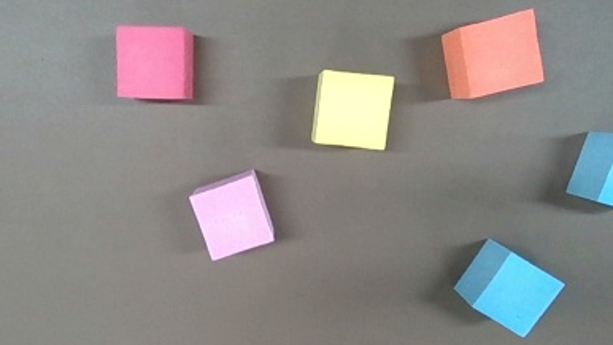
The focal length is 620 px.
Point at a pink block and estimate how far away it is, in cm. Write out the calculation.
Pixel: (229, 207)
Opposite edges: (221, 181), (244, 251)
Span in pixels = sqrt((244 - 221)^2 + (251 - 181)^2) = 74 px
Physical span: about 6.6 cm
Depth = focal length * physical span / span in pixels = 620 * 6.6 / 74 = 55.3 cm
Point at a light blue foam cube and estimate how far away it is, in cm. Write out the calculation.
Pixel: (502, 285)
Opposite edges: (469, 265), (544, 311)
Span in pixels = sqrt((544 - 469)^2 + (311 - 265)^2) = 88 px
Physical span: about 7.8 cm
Depth = focal length * physical span / span in pixels = 620 * 7.8 / 88 = 55.0 cm
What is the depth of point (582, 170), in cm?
57.5
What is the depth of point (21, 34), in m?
0.59
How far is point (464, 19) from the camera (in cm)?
56.5
